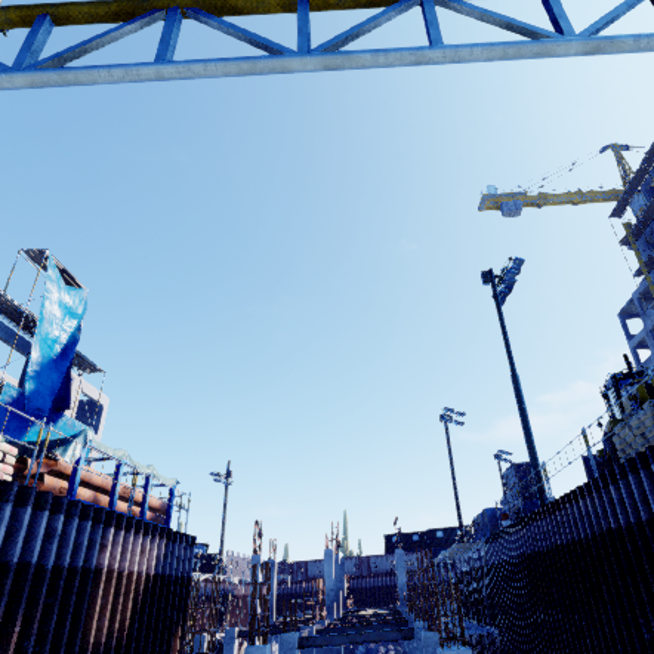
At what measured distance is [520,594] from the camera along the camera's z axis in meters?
18.6

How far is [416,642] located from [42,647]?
1293cm

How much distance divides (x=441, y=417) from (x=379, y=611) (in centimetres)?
1565

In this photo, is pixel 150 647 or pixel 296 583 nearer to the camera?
pixel 150 647

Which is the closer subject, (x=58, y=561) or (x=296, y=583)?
(x=58, y=561)

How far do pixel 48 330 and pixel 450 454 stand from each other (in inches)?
1183

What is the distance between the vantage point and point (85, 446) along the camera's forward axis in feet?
38.5

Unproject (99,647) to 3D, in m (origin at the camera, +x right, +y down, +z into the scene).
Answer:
(-4.87, 7.05, 11.06)

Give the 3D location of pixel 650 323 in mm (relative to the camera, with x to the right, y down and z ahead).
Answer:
(33746, -337, 45570)

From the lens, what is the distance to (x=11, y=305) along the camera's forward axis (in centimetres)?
2631

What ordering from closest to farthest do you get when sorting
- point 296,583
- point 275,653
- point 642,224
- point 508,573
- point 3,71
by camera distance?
point 3,71
point 508,573
point 642,224
point 275,653
point 296,583

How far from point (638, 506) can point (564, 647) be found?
7.73 meters

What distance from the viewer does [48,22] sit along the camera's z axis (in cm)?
199

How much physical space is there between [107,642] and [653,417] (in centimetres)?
1350

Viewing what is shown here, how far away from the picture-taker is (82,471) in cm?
1233

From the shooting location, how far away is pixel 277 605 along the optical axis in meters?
57.8

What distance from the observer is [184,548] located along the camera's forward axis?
16.0 metres

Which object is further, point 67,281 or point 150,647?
point 67,281

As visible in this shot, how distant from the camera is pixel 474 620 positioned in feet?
95.8

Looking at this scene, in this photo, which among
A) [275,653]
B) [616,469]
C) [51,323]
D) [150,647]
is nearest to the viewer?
[616,469]

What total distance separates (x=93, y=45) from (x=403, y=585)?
131ft

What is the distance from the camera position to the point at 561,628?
46.8 ft

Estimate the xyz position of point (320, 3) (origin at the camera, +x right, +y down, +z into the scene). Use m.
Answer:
(-0.01, -1.29, 1.91)
